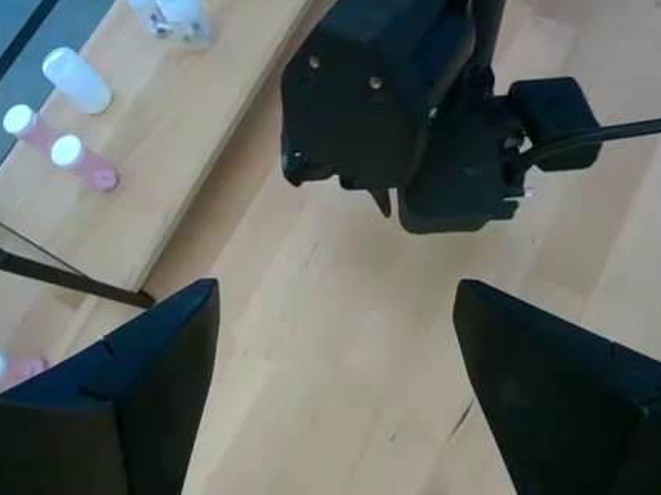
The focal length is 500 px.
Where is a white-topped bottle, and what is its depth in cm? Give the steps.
Location: (179, 2)
Opposite edges: (170, 25), (201, 4)
Size in the image = √((201 − 170)² + (25 − 4)²) = 37 px
Real size ≈ 3.2 cm
Depth = focal length × real size / size in the image = 500 × 3.2 / 37 = 43.2 cm
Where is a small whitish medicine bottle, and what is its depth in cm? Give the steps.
Location: (73, 74)
Opposite edges: (65, 93), (91, 67)
Size in the image = √((91 − 65)² + (93 − 67)²) = 37 px
Real size ≈ 3.3 cm
Depth = focal length × real size / size in the image = 500 × 3.3 / 37 = 44.6 cm
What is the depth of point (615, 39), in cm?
43.8
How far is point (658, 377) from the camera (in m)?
0.064
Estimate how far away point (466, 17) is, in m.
0.197
